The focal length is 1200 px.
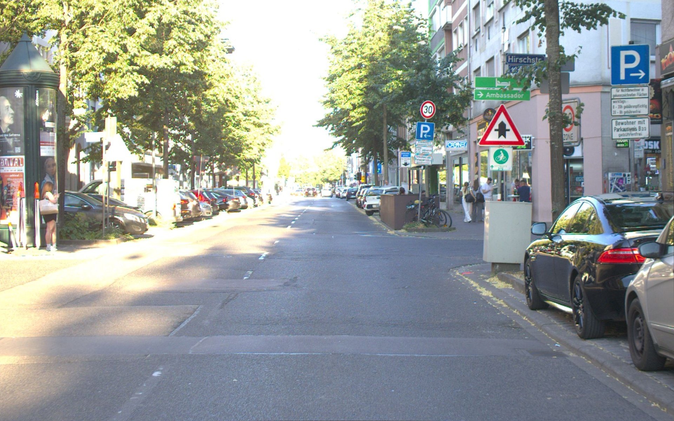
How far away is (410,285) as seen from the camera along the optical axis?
19163mm

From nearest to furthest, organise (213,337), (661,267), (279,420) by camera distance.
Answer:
(279,420) < (661,267) < (213,337)

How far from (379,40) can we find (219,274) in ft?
149

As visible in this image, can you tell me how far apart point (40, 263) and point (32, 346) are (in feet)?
42.5

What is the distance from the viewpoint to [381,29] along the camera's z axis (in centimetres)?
6695

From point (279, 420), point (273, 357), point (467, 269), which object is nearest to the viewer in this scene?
point (279, 420)

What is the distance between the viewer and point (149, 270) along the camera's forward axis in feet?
71.9

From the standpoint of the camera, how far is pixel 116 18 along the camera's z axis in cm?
3296

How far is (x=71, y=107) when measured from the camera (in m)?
33.6

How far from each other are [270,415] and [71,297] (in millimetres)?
9591

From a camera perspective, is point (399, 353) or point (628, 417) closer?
point (628, 417)

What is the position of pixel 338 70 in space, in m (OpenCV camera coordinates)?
(0.08, -8.20, 71.01)

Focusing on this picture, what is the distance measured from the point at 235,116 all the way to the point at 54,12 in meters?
34.4

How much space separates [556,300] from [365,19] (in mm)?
54174

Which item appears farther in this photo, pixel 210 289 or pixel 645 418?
pixel 210 289

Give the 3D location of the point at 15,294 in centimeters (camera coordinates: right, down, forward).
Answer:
(-467, 121, 1751)

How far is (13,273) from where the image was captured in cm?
2163

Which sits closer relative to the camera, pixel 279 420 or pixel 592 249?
pixel 279 420

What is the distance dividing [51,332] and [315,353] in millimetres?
3256

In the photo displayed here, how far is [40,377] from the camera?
32.4ft

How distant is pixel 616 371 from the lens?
33.6 feet

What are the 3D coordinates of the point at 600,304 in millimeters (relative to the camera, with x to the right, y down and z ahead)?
(2505, 895, 11470)

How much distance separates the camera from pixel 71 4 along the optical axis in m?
34.3
